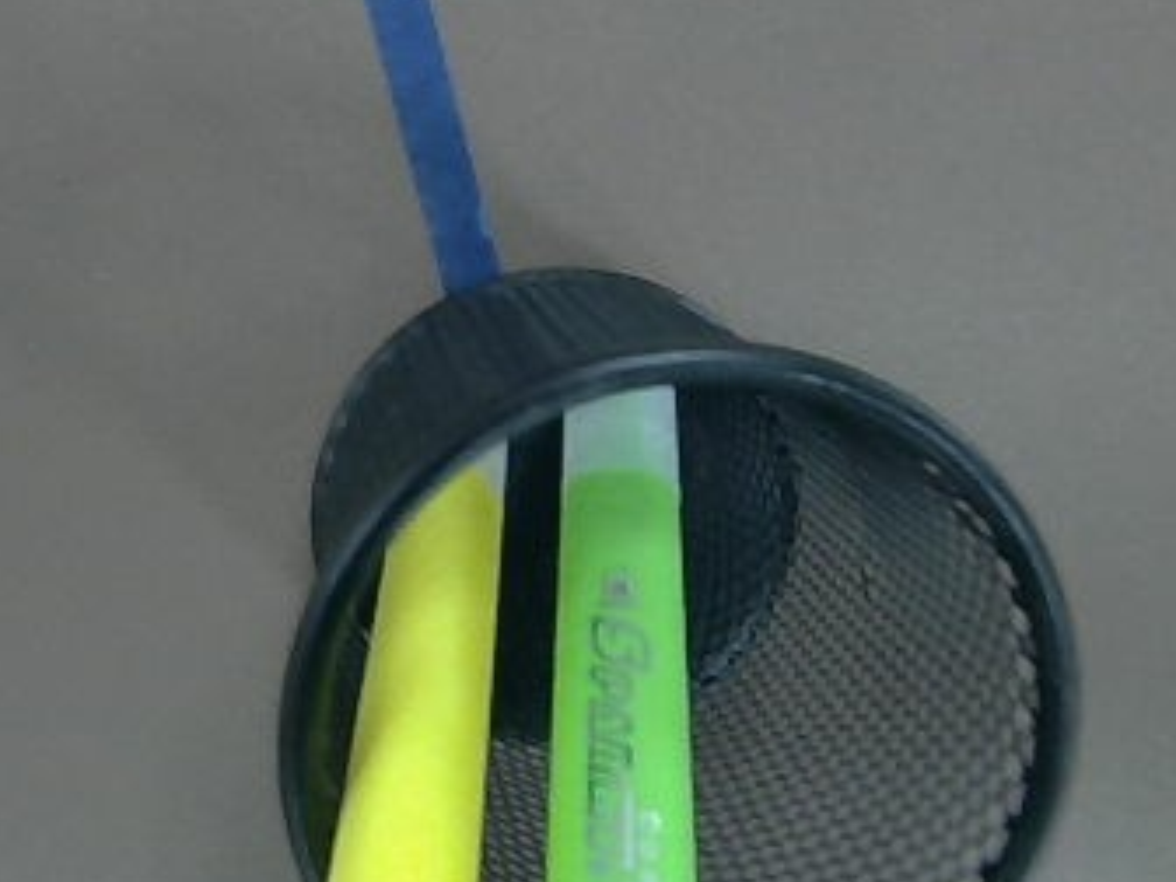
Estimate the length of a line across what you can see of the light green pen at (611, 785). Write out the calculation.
Actual size ≈ 1.5 cm
Edge pixels: (551, 785), (691, 785)
Size in the image = 691 - 551 = 140 px
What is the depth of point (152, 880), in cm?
27.7
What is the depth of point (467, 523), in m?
0.206
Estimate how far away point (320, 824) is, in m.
0.189
